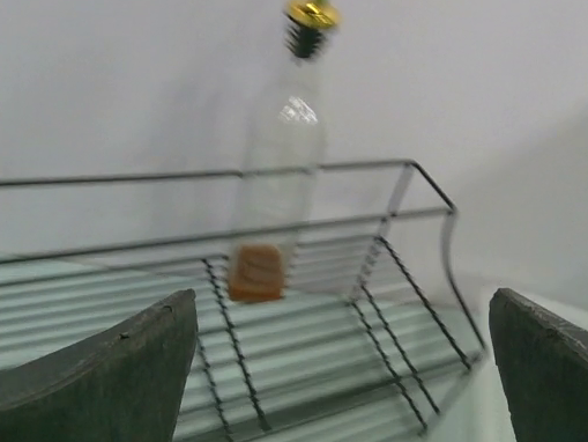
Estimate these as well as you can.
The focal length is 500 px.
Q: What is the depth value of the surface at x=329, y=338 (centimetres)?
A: around 62.9 cm
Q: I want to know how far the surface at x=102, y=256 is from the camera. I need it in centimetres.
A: around 64.5 cm
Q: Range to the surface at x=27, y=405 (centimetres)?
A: around 7.5 cm
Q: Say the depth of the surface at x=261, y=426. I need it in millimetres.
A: around 521 mm
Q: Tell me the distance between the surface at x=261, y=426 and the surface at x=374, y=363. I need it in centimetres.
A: around 16.8 cm
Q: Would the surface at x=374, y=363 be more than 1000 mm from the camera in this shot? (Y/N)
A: N
